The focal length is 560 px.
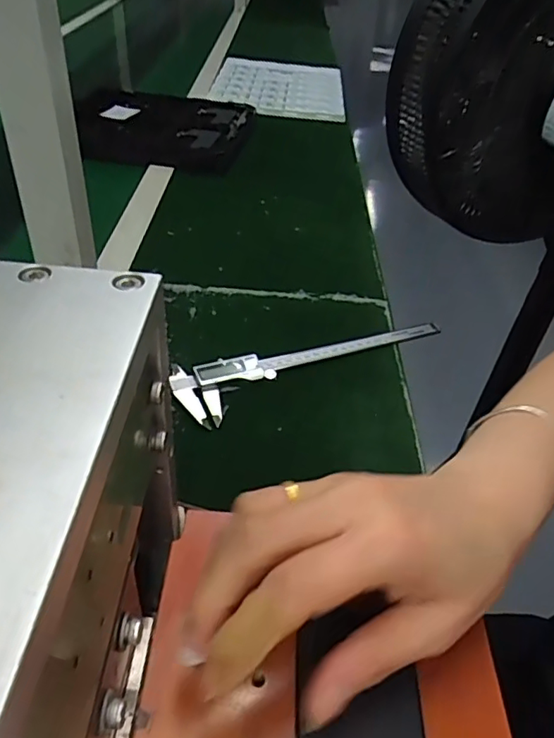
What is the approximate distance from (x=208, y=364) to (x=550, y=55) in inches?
17.41

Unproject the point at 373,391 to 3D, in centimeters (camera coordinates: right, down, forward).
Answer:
(8.8, 2.1, 50.8)

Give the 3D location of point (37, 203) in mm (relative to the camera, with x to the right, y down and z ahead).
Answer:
(-192, -133, 446)

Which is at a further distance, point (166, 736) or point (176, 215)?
point (176, 215)

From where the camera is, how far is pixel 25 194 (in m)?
0.44

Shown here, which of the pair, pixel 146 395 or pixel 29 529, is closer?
pixel 29 529

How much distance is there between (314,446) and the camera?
46.2 cm

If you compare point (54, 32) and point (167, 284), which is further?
point (167, 284)

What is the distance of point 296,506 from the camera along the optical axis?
20.6 cm

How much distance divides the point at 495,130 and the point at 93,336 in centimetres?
54.6

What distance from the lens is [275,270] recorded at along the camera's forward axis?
2.347 ft

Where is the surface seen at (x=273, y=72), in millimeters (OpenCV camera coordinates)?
(-9, -689, 1293)

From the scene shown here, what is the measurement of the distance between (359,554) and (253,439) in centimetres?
27.7

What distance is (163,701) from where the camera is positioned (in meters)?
0.21

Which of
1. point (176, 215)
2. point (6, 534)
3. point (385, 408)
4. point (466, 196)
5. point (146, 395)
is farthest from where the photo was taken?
point (176, 215)

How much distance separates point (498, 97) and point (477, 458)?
441mm

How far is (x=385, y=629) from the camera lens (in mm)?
201

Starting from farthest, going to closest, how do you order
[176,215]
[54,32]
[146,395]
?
[176,215] → [54,32] → [146,395]

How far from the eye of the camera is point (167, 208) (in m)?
0.71

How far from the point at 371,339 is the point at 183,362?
0.19m

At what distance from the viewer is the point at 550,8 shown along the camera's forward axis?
19.88 inches

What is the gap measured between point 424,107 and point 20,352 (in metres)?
0.51

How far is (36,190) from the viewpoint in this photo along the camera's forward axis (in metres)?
0.44
